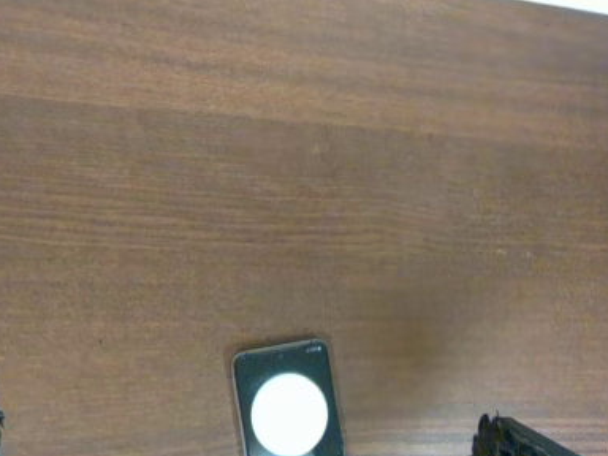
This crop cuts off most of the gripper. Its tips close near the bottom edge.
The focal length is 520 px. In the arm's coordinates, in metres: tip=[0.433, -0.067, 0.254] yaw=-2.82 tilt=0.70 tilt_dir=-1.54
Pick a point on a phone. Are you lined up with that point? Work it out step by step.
Phone: pixel (293, 439)
Spot straight below the gripper: (151, 387)
Error right in the picture ≈ 0.101 m
Error up in the picture ≈ -0.036 m
Picture right, in the arm's axes = (cos(yaw), sin(yaw)) = (cos(-2.82), sin(-2.82)) = (-0.949, -0.316)
Picture up, in the arm's axes = (-sin(yaw), cos(yaw)) = (0.316, -0.949)
Move = error right · picture right + error up · picture up = 0.101 · (-0.949, -0.316) + (-0.036) · (0.316, -0.949) = (-0.107, 0.002) m
Goal = tip + move = (0.433, -0.067) + (-0.107, 0.002) = (0.326, -0.065) m
Distance to move = √((-0.107)² + 0.002²) = 0.107 m
Lined up (within 0.02 m)? 0.107 ≥ 0.02, so no
